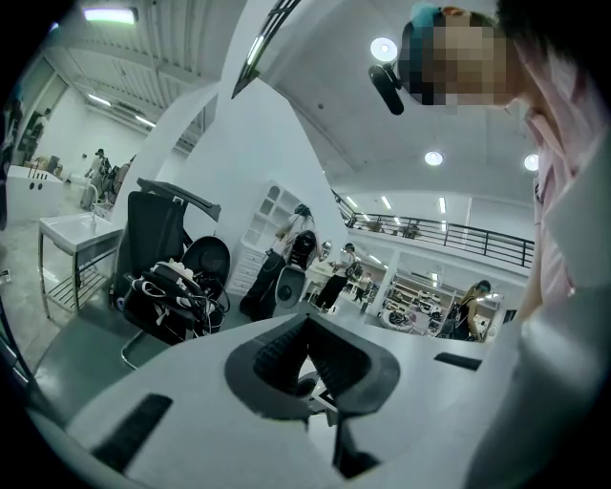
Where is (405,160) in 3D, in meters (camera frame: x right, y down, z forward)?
(3.679, -3.034, 4.220)

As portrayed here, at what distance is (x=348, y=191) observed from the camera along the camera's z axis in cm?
681.3

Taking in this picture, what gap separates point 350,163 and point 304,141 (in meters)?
4.02

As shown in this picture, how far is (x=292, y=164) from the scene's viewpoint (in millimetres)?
2552

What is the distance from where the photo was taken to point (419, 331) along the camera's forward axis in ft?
6.76

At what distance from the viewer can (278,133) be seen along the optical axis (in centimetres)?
225.3

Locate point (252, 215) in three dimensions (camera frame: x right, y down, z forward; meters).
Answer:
(-0.852, -0.456, 2.235)

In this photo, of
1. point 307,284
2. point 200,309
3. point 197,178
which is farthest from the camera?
point 307,284

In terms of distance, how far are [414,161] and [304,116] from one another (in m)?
4.53

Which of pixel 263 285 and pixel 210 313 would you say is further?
pixel 263 285

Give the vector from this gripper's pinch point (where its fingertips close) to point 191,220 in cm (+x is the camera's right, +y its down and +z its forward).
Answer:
(-81.8, -22.0, 75.4)

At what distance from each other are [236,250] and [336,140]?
5745mm

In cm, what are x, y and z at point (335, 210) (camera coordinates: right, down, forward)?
(76.4, -82.2, 350.3)

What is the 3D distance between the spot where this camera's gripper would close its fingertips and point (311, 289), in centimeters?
323.2

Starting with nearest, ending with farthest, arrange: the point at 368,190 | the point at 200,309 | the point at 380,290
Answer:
the point at 200,309, the point at 380,290, the point at 368,190

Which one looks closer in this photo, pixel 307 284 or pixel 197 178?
pixel 197 178

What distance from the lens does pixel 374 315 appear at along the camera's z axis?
4.04 m

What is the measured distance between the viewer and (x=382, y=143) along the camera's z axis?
165.33 inches

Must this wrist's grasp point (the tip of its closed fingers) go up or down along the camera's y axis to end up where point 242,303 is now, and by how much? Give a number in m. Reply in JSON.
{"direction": "down", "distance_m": 0.707}

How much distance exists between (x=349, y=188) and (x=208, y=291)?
737.7 cm

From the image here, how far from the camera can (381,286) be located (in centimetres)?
426.9

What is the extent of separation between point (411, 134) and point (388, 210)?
3.41m

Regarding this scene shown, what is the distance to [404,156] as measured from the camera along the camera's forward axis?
408.7cm

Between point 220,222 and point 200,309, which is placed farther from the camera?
point 220,222

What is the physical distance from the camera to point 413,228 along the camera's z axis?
4494 millimetres

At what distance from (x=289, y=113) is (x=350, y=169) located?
447.8cm

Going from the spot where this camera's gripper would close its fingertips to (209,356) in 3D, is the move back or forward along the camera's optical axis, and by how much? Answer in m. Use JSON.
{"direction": "back", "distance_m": 0.056}
